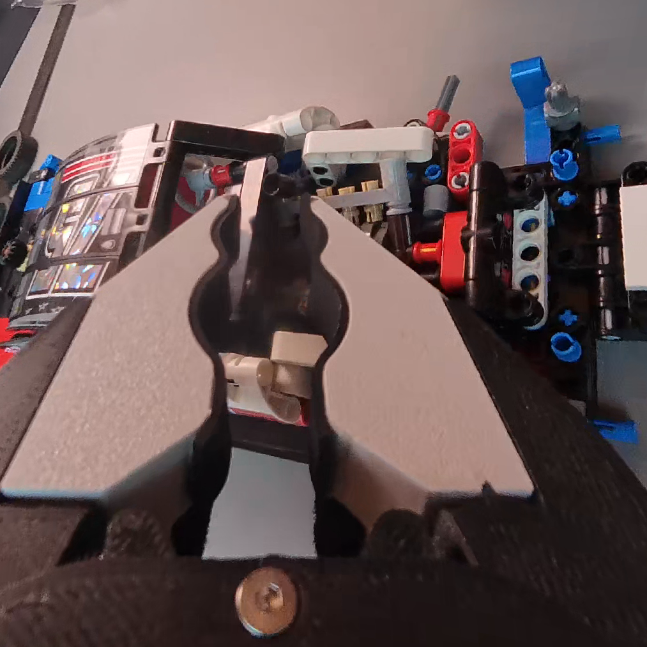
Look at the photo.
What distance separates the spot at (x=75, y=38) from the camera? [mm] Answer in a sentence.
The depth is 384 mm.
Measure how much further back the spot at (x=30, y=31) is relative to the spot at (x=600, y=266). [mm] Tell me briefly.
By about 322 mm.
Please compute the straight-line distance between the spot at (x=249, y=42) and the spot at (x=600, y=266). [mm] Tell me briefly.
About 215 mm apart.
Say how far the spot at (x=337, y=217) is from the spot at (x=30, y=31). [mm] Tell me briefly.
Best guess: 525 mm.
Compute the depth of the spot at (x=337, y=217) in camera coordinates. [mm] Tell me briefly.
About 119 mm from the camera.
I want to know how far the spot at (x=249, y=42) is from the camera. [mm] Answer in a sentence.
It's 256 mm away.
What is the distance between the spot at (x=583, y=405) and the spot at (x=75, y=38), measured point to point? [mm] Answer in a sentence.
That's roughly 452 mm.
